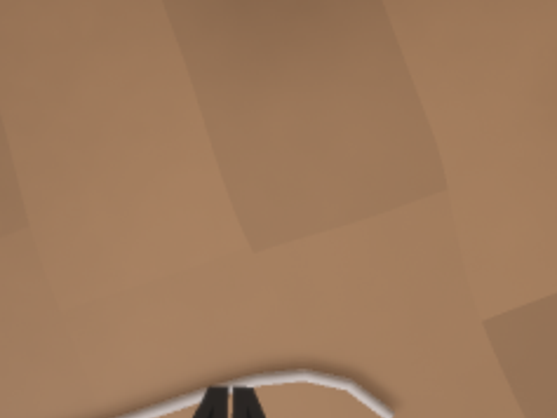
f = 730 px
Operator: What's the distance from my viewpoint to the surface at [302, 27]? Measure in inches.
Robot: 8.3 in
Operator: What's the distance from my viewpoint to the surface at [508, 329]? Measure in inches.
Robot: 8.6 in
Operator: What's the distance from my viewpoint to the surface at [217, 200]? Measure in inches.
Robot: 8.2 in
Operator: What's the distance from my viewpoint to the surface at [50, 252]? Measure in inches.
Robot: 8.1 in
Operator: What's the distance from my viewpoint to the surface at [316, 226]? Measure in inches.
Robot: 8.4 in
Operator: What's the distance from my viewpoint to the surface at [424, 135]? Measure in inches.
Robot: 8.5 in
